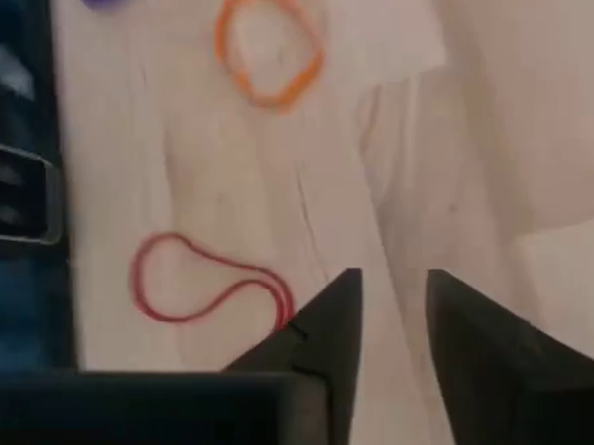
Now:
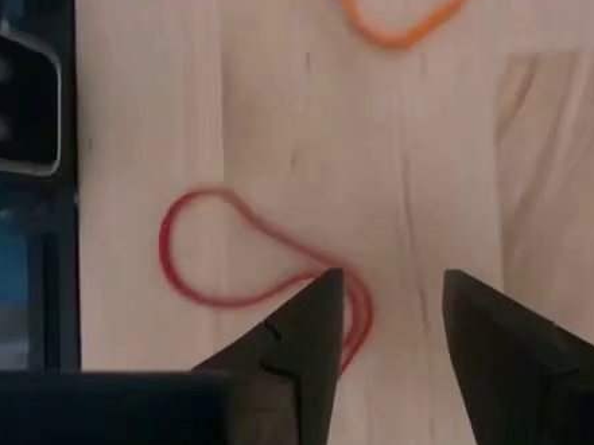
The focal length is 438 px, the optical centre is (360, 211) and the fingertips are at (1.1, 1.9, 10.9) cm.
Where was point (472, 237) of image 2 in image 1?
[356, 226]
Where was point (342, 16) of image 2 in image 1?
[242, 93]
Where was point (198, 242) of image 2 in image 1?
[161, 276]
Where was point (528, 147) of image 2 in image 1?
[385, 153]
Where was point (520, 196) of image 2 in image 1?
[386, 190]
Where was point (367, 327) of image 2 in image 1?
[289, 311]
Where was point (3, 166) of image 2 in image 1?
[16, 239]
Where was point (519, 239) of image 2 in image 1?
[391, 221]
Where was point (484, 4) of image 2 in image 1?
[335, 62]
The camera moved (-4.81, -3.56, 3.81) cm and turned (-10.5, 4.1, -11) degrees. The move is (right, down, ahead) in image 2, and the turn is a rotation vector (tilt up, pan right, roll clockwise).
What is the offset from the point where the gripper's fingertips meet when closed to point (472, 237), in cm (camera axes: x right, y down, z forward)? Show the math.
Same point in image 1: (356, 226)
Lens distortion: small
With the camera's turn undone = (356, 226) rotated by (10.5, -4.1, 11) degrees = (329, 142)
Shift in x = 329 - 472 = -143 px
Pixels from centre = 329 - 360 = -31 px
Depth = (focal length * move right - pixels from centre * move ahead) / shift = (438 * (-4.81) - (-31) * 3.81) / (-143) = (-2106.78 - (-118.11)) / (-143) = -1988.67 / (-143) = 13.9 cm
Right of the camera = (x - centre x) * depth / focal length = (472 - 360) * 13.9 / 438 = 3.6 cm
Down from the camera = (y - centre y) * depth / focal length = (237 - 211) * 13.9 / 438 = 0.8 cm
From the fingertips = (right, down, depth) - fingertips = (3.6, 0.8, 13.9) - (1.1, 1.9, 10.9) = (2.5, -1.1, 3.0) cm
If I closed now, would that point be between the fingertips? no
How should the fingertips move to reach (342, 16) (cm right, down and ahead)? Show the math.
Same point in image 1: (242, 93)
Lens distortion: small
With the camera's turn undone = (242, 93) rotated by (10.5, -4.1, 11) degrees = (233, -28)
Shift in x = 233 - 342 = -109 px
Pixels from centre = 233 - 360 = -127 px
Depth = (focal length * move right - pixels from centre * move ahead) / shift = (438 * (-4.81) - (-127) * 3.81) / (-109) = (-2106.78 - (-483.87)) / (-109) = -1622.91 / (-109) = 14.9 cm
Right of the camera = (x - centre x) * depth / focal length = (342 - 360) * 14.9 / 438 = -0.6 cm
Down from the camera = (y - centre y) * depth / focal length = (16 - 211) * 14.9 / 438 = -6.6 cm
From the fingertips = (right, down, depth) - fingertips = (-0.6, -6.6, 14.9) - (1.1, 1.9, 10.9) = (-1.7, -8.5, 4.0) cm
If I closed now, would that point be between the fingertips? no
